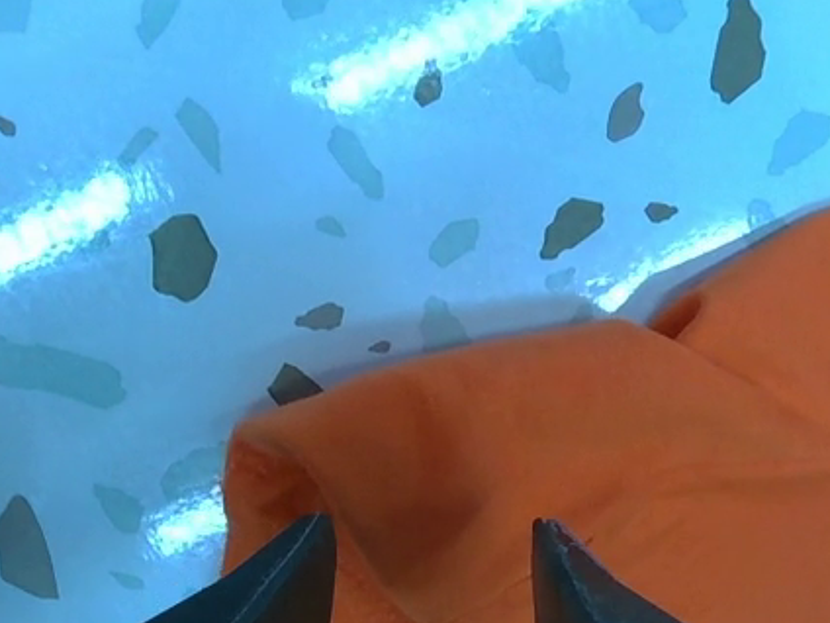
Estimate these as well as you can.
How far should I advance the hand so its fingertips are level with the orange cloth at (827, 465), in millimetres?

It's 57 mm.

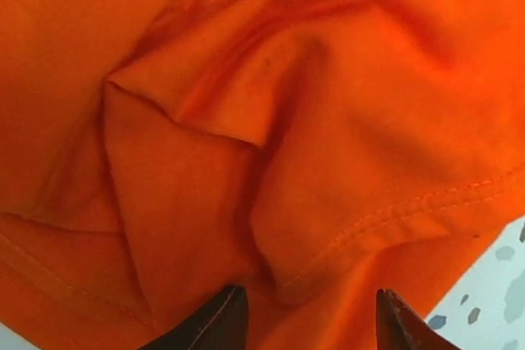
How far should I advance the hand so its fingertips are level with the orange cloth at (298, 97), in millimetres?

It's 29 mm.

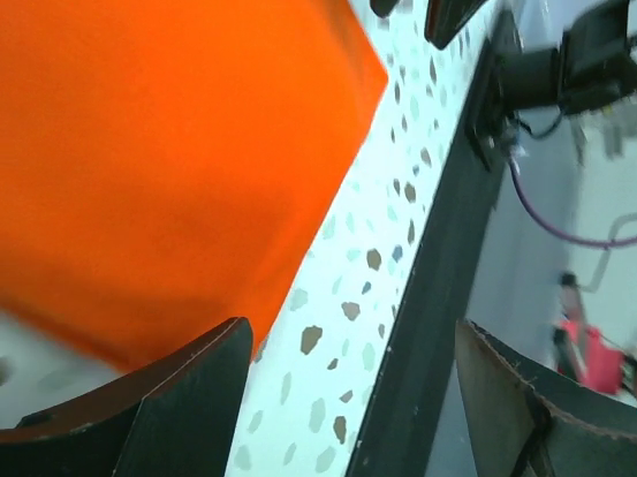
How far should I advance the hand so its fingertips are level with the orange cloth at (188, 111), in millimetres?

It's 75 mm.

